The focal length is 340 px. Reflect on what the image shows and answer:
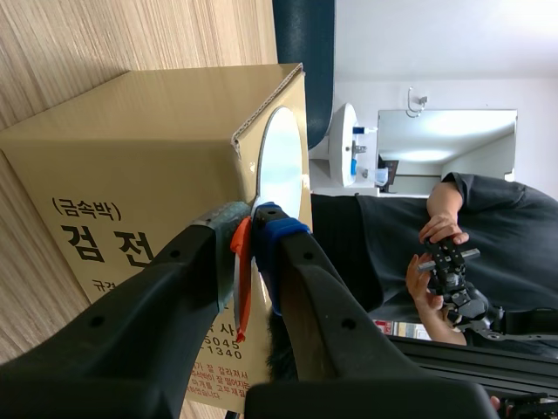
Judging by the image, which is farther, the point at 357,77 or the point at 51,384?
the point at 357,77

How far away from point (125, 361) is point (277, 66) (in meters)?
0.156

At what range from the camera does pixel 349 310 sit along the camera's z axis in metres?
0.070

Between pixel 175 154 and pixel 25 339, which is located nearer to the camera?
pixel 175 154

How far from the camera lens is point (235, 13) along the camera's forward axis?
342mm

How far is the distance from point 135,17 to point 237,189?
0.539ft

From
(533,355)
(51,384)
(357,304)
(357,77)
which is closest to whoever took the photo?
(51,384)

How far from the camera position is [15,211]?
0.478 ft

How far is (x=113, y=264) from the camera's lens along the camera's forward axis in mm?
152

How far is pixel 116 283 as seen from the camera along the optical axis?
160 mm

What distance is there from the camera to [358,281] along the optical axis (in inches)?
34.35

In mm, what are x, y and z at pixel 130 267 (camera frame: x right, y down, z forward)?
(-68, 26, 150)

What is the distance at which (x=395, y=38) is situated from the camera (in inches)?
77.56

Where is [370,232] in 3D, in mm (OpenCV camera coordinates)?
(220, 65, 881)

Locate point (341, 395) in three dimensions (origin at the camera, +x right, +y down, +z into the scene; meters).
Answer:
(0.007, 0.023, 0.042)

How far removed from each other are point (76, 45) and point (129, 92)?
38 millimetres

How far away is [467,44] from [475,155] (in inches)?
41.28

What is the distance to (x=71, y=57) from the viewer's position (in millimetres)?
166

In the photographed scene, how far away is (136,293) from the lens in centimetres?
7.0

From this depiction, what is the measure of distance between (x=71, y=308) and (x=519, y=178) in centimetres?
275.8

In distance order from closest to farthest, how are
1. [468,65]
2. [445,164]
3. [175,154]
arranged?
1. [175,154]
2. [468,65]
3. [445,164]

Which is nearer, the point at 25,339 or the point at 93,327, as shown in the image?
the point at 93,327

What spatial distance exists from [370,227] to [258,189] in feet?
2.624
